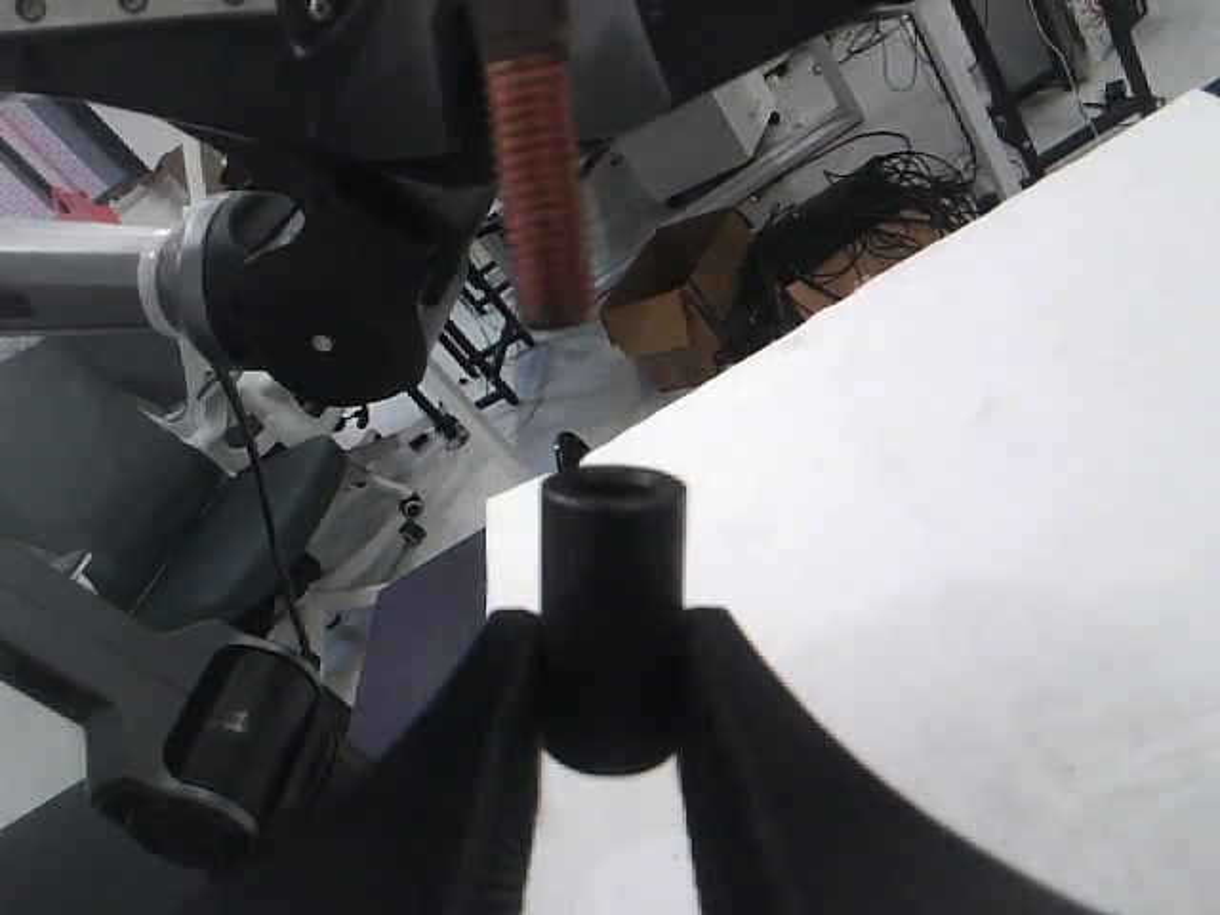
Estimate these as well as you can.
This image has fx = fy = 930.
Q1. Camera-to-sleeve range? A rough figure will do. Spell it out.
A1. one hundred three millimetres

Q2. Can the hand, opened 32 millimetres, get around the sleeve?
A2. yes

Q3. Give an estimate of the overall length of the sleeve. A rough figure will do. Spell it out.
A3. thirty-six millimetres

